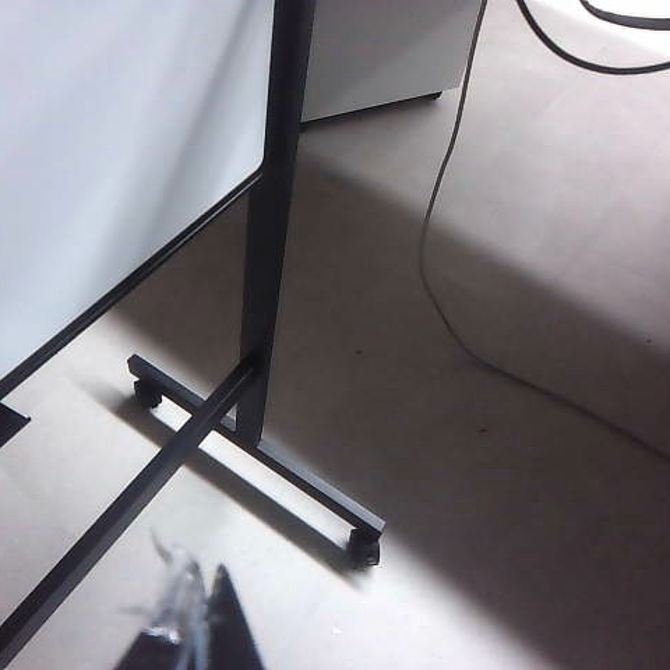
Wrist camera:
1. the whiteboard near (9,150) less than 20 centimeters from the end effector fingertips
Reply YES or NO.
NO
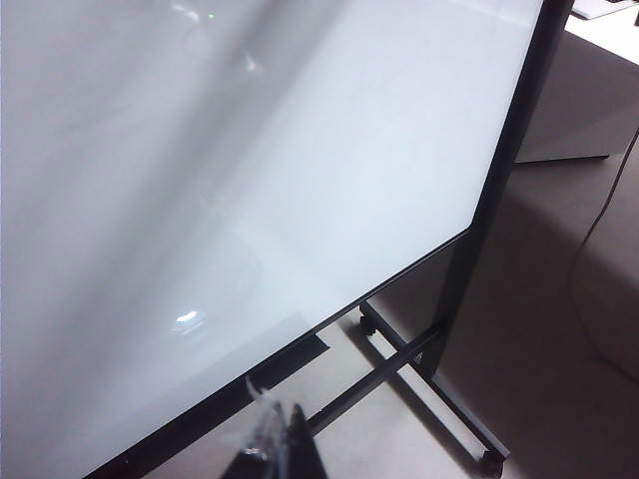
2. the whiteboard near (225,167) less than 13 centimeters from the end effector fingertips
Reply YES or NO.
NO
